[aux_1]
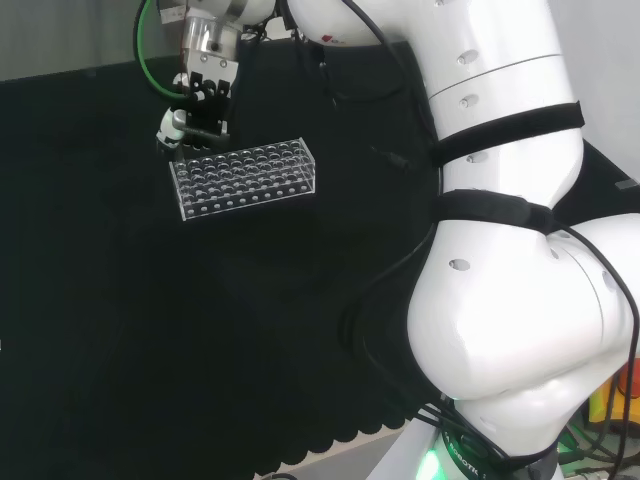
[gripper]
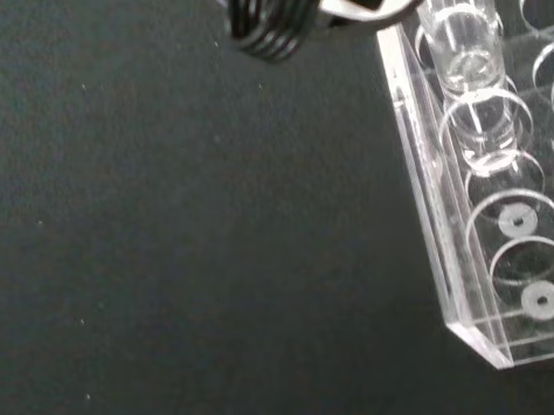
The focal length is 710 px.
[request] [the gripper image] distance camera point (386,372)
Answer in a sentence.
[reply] The depth is 8.5 inches.
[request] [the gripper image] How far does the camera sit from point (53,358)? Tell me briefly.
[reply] 10.6 inches, roughly.
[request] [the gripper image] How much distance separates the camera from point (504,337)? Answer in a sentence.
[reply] Its depth is about 7.9 inches.
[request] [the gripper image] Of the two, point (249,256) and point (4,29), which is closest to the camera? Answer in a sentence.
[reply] Point (249,256) is in front.
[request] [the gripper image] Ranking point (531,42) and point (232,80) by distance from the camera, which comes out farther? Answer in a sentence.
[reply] Point (232,80), it's more distant.
